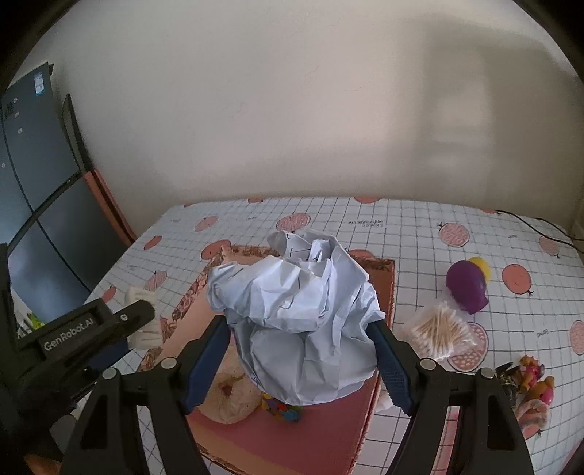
Camera distance of the purple toy at pixel column 467, row 287, in mm?
Relative to the camera, the purple toy at pixel column 467, row 287 sits at a depth of 221 millimetres.
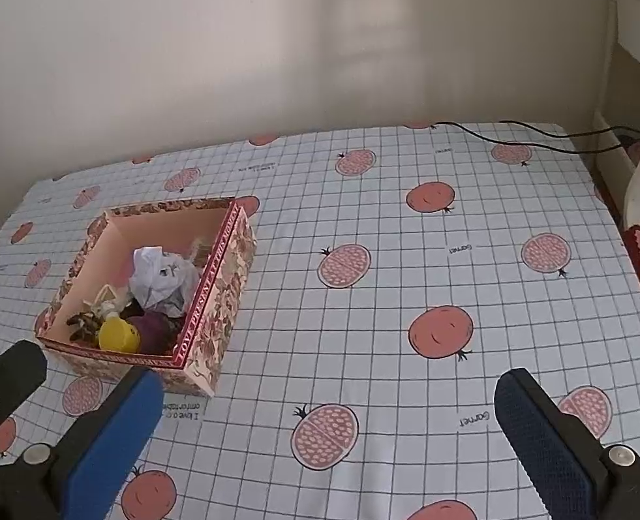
Camera distance of the table at pixel column 383, row 196, in mm?
Relative to the camera, the table at pixel column 383, row 196 sits at a depth of 569 millimetres.
